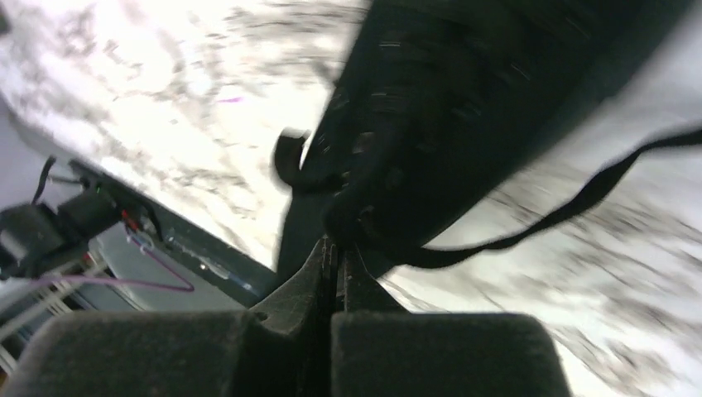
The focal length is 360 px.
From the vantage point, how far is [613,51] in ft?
0.352

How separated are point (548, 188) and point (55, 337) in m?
0.175

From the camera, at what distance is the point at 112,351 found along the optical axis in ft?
0.103

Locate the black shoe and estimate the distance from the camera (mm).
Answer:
(464, 99), 117 mm

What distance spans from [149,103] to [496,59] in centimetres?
30.9

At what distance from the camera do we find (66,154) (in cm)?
55.1

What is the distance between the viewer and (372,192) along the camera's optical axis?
13.4cm

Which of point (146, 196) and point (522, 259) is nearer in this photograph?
point (522, 259)

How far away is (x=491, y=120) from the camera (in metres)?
0.118

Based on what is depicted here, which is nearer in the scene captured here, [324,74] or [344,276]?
[344,276]

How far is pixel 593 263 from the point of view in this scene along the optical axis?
171 millimetres

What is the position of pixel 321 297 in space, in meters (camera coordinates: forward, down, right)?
(0.085, 0.023, -0.007)

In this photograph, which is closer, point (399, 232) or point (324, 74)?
point (399, 232)

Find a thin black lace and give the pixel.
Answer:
[579, 203]

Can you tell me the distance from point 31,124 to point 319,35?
24.68 inches

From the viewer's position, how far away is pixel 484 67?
11.1 centimetres

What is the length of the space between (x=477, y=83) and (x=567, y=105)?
0.031 metres

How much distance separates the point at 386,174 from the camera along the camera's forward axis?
13.1 centimetres

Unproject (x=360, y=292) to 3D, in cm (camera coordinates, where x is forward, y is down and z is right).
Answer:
(8.7, 2.2, 0.2)
